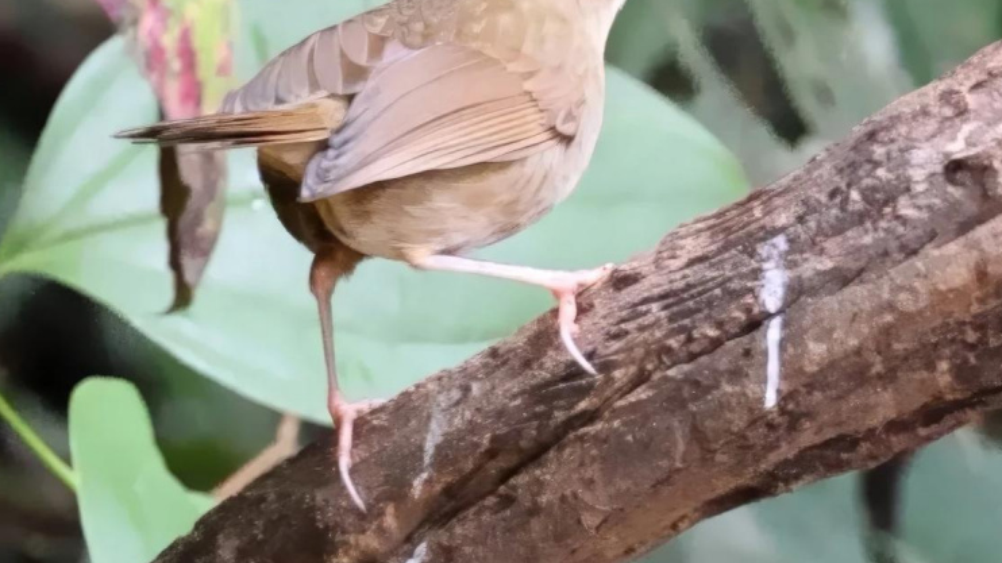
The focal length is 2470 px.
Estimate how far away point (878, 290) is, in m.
0.388
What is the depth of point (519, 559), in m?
0.419
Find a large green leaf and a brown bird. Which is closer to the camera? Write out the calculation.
Large green leaf: at (268, 265), depth ≈ 52.0 cm
Brown bird: at (451, 100), depth ≈ 44.1 cm
Compare the depths: 44.1 < 52.0
Closer to the camera: brown bird
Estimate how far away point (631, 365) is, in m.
0.406
